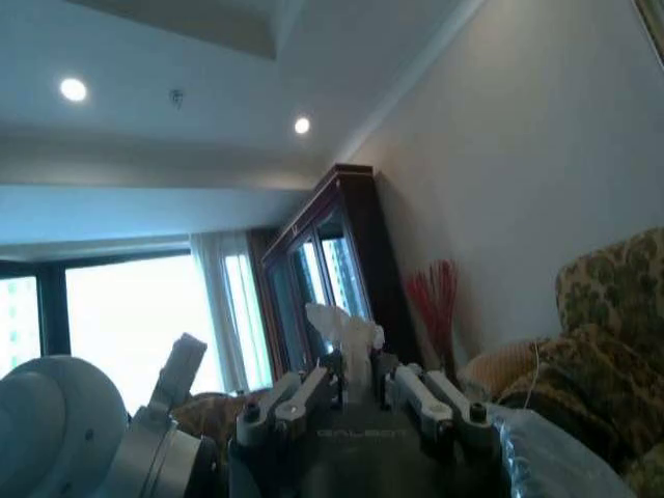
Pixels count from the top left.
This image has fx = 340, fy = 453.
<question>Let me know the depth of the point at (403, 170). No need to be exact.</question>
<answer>About 2.8m</answer>
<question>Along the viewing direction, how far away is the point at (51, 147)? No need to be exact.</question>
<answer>About 2.3m</answer>
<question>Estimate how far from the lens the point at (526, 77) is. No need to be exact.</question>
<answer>About 2.0m</answer>
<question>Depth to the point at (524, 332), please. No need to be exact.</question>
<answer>About 2.0m</answer>
